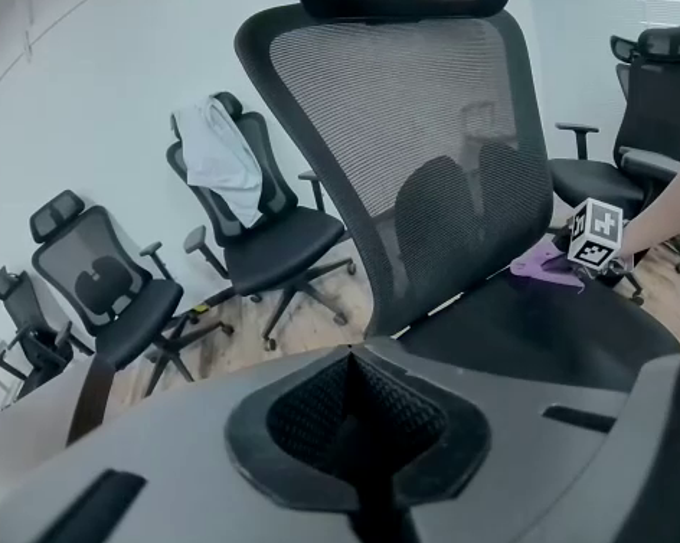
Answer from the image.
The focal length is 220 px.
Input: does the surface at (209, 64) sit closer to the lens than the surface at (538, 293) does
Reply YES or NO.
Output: NO
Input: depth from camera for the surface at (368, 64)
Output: 0.210 m
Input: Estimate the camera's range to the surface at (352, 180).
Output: 0.252 m
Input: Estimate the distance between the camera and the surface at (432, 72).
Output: 0.223 m
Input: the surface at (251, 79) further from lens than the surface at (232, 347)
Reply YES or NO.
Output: NO
